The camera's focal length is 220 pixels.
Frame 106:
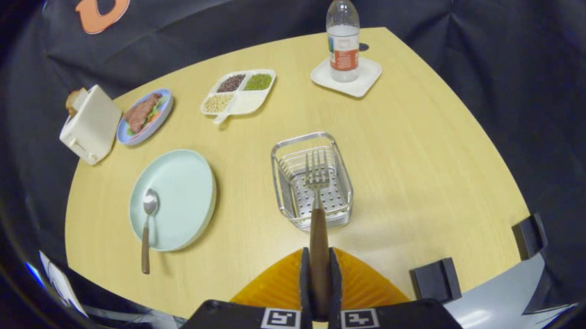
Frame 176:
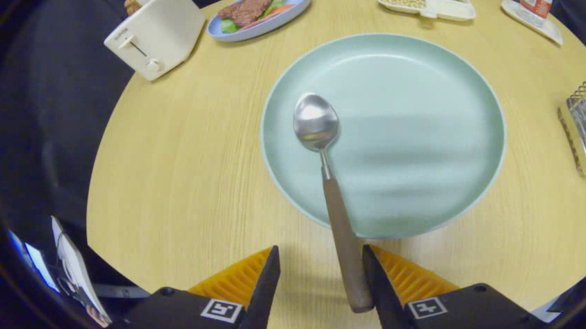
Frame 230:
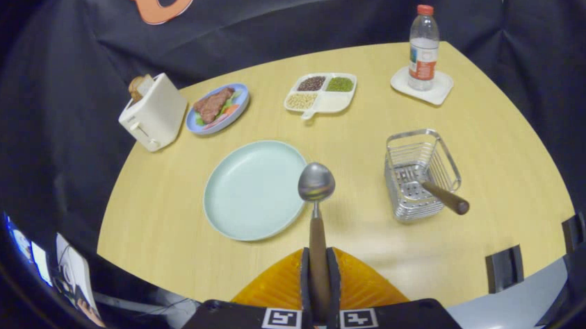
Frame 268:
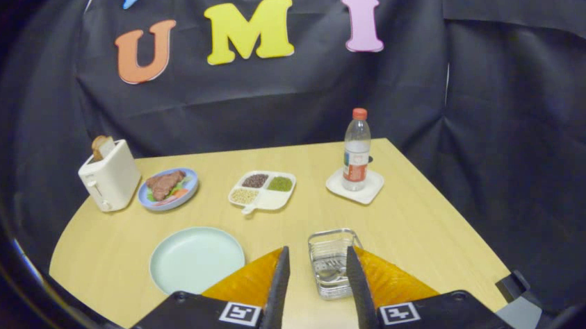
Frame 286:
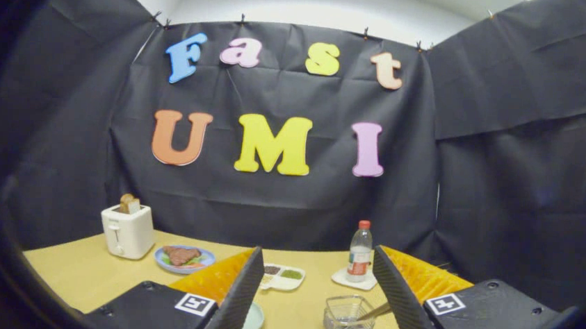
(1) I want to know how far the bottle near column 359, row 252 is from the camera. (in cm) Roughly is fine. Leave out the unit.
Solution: 55
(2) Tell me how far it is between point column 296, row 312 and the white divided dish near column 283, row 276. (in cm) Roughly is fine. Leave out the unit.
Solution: 19
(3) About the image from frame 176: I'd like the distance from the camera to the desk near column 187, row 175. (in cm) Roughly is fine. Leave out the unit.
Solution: 24
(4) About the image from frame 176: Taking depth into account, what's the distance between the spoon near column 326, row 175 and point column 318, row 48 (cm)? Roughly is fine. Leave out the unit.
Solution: 15
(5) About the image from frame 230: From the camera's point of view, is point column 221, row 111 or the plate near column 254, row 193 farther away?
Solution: point column 221, row 111
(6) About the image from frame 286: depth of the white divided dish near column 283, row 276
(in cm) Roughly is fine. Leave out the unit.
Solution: 57
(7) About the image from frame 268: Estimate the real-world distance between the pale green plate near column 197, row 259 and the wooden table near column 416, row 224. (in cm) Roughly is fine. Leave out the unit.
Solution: 45
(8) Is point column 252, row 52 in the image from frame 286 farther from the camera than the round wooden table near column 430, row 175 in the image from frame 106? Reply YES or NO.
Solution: YES
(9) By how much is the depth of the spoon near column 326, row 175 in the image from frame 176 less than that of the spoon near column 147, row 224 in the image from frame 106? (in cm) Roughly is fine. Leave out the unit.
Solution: 17
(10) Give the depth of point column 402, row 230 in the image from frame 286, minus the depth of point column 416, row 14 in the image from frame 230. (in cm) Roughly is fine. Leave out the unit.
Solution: 42
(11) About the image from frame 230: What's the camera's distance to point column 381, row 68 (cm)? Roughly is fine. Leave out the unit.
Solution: 52
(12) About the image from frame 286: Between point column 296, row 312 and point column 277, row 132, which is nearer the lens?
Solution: point column 296, row 312
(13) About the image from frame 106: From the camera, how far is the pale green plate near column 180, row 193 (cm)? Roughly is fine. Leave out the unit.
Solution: 36
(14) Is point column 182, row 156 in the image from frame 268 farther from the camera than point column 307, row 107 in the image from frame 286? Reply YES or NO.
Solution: NO
